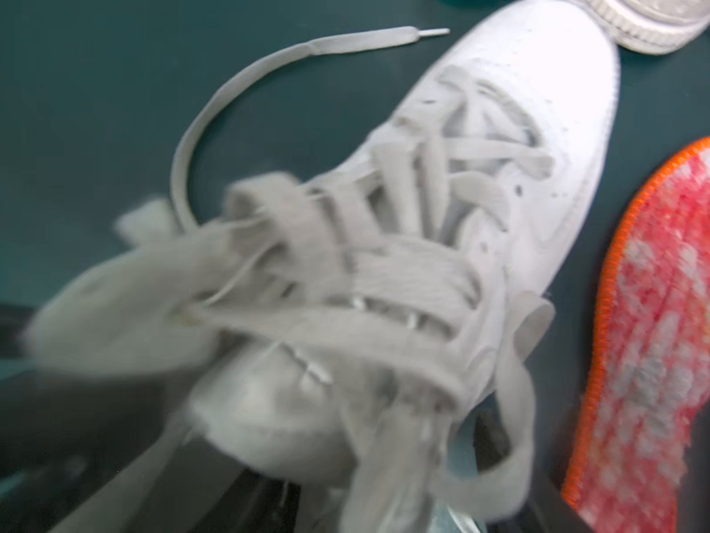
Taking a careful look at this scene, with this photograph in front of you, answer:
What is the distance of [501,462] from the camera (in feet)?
0.234

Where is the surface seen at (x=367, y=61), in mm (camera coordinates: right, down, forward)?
(8, -115, 179)

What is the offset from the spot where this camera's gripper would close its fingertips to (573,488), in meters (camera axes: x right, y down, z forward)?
(0.090, 0.048, 0.039)

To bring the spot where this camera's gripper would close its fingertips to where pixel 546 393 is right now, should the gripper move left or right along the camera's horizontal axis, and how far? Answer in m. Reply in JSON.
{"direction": "right", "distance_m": 0.086}

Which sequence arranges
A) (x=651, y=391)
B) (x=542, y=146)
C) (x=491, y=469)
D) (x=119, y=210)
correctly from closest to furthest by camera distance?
(x=491, y=469), (x=542, y=146), (x=651, y=391), (x=119, y=210)

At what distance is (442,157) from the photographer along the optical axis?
91 mm

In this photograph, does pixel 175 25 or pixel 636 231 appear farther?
pixel 175 25

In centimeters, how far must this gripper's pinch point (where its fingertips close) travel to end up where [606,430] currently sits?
11.8

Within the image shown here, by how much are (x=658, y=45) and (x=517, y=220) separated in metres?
0.159

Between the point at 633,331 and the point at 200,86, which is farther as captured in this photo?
the point at 200,86

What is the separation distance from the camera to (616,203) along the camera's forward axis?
6.08 inches

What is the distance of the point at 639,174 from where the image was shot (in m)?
0.155

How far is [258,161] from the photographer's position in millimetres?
178

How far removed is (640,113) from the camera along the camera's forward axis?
0.158m

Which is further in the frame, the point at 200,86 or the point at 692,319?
the point at 200,86

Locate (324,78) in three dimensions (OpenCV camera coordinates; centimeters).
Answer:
(-1.7, -10.5, 18.0)

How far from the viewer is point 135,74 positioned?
19.3 cm

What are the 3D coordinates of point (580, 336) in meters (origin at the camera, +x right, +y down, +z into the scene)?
(0.121, 0.035, 0.149)

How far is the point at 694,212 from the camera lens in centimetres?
14.2

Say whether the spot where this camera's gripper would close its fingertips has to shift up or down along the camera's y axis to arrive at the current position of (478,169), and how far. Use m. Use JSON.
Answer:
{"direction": "up", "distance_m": 0.081}

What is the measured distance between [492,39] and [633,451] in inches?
7.39

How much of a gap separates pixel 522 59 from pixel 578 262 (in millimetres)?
102

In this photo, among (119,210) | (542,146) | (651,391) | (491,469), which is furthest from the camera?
(119,210)

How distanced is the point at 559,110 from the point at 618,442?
0.145 metres

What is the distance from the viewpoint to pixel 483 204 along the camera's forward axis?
92 mm

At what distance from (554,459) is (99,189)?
0.284 metres

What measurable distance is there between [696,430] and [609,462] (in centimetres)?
5.6
